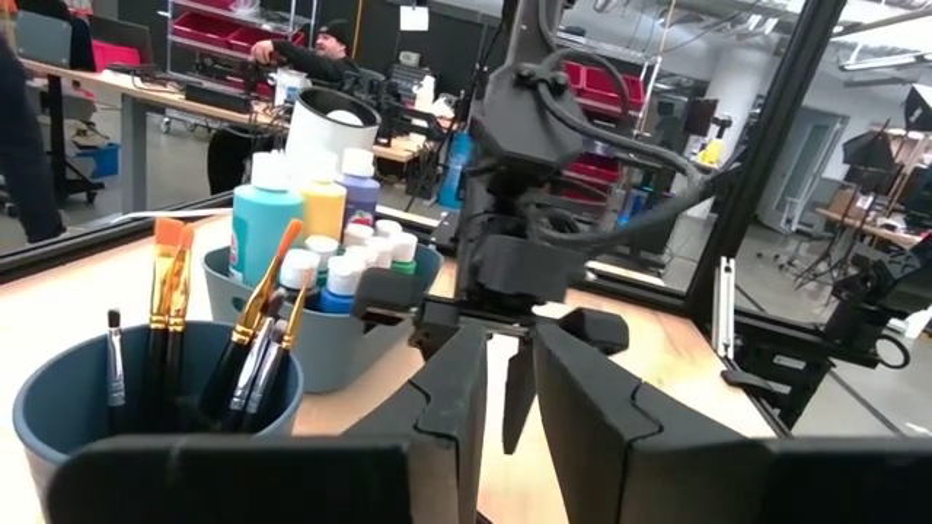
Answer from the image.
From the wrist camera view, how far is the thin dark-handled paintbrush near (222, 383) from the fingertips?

5.8 inches

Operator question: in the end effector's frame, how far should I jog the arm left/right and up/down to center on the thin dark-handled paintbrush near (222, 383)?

left: 4.5 inches, then down: 2.3 inches

